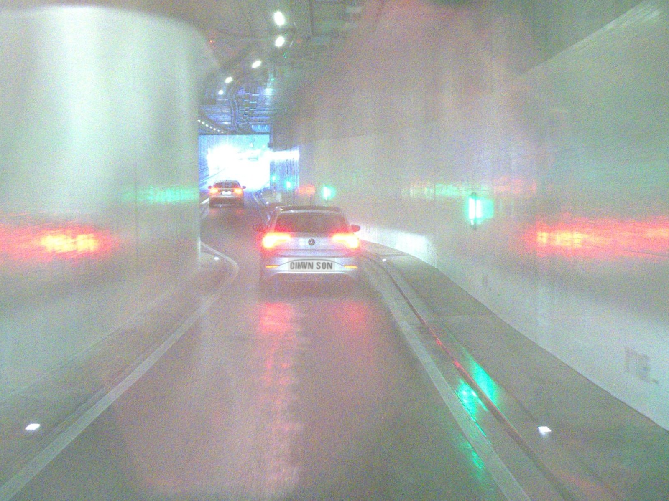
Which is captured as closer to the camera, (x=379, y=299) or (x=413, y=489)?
(x=413, y=489)

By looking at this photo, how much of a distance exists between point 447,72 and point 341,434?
19.7 m

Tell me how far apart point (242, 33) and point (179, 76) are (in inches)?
324

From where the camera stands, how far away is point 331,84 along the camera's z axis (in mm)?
48226

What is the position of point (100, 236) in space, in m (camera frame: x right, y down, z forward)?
(-2.51, -0.15, 15.32)

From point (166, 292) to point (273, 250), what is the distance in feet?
8.02

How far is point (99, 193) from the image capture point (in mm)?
15397

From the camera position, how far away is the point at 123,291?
55.4ft

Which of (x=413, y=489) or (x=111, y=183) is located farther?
(x=111, y=183)

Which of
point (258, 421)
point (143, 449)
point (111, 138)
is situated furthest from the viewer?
point (111, 138)

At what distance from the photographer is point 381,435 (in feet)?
33.3

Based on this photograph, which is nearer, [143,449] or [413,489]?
[413,489]

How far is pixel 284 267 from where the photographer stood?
2309 cm

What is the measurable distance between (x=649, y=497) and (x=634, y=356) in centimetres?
346

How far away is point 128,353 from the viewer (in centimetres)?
1510

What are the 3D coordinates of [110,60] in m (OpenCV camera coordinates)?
(-2.55, -2.15, 16.29)

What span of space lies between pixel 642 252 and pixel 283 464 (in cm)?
362

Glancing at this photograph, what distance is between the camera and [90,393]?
1204 cm

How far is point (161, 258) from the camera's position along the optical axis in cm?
2051

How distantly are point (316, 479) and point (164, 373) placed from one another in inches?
216

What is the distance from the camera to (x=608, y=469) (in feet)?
28.5

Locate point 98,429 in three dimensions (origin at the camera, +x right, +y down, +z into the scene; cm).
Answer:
(-173, 130, 1047)

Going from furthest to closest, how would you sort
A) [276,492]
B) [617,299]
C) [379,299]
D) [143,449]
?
[379,299]
[617,299]
[143,449]
[276,492]
